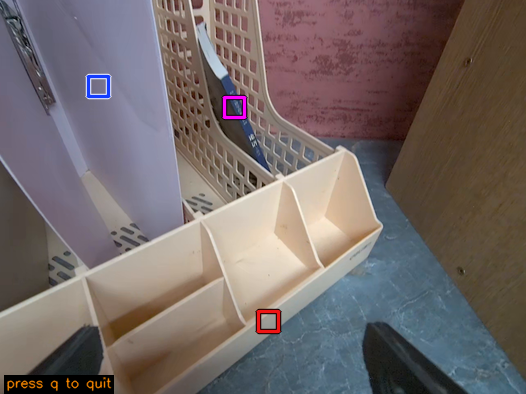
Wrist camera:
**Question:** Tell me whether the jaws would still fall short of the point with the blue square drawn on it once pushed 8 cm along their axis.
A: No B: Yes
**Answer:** B: Yes

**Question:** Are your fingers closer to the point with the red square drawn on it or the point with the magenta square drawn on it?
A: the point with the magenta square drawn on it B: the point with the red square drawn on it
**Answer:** B: the point with the red square drawn on it

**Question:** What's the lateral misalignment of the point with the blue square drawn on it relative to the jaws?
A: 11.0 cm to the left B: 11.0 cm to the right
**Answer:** A: 11.0 cm to the left

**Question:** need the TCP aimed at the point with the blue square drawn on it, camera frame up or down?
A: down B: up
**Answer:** B: up

